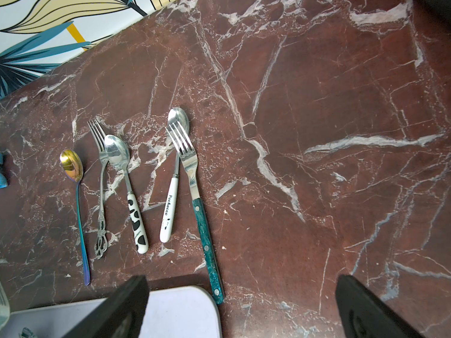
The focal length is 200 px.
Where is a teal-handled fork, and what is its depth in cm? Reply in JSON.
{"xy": [180, 138], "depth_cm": 28.7}
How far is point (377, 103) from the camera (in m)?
0.225
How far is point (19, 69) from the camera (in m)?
0.466
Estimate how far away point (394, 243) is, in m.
0.194
